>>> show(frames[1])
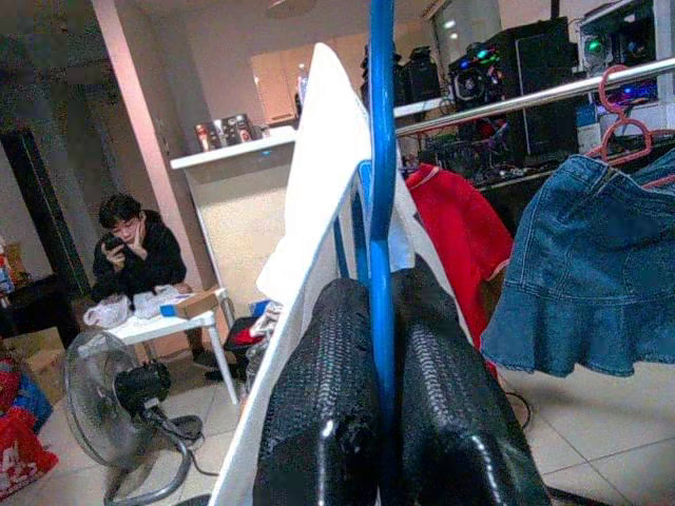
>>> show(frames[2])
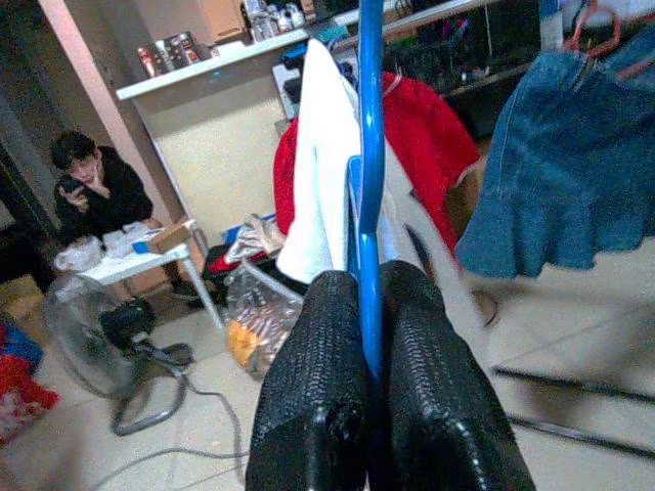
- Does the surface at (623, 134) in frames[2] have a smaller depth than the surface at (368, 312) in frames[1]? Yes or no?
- No
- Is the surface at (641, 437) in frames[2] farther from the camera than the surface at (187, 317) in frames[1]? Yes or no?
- No
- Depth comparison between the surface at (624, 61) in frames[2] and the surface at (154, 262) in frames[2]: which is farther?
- The surface at (154, 262) in frames[2]
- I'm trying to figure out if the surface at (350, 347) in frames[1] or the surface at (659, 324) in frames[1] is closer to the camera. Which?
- The surface at (350, 347) in frames[1]
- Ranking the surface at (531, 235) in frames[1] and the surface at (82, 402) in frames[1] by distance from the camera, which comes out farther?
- The surface at (82, 402) in frames[1]
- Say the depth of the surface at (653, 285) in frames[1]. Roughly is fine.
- Roughly 65 centimetres
